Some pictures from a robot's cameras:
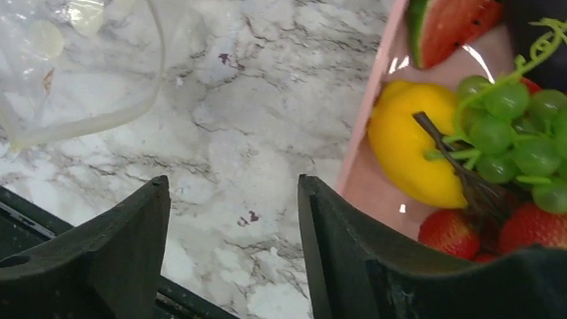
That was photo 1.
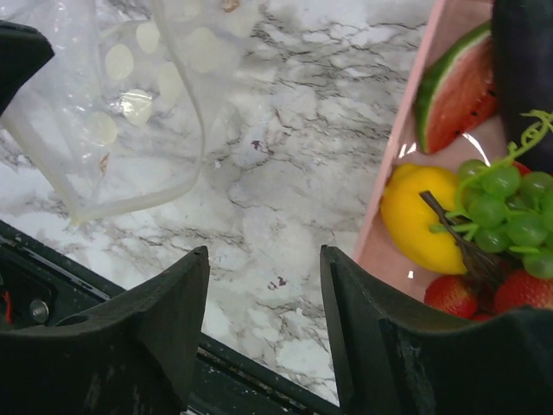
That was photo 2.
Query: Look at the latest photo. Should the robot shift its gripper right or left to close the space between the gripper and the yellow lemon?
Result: Right.
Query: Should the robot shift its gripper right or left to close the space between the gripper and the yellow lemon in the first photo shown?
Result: Right.
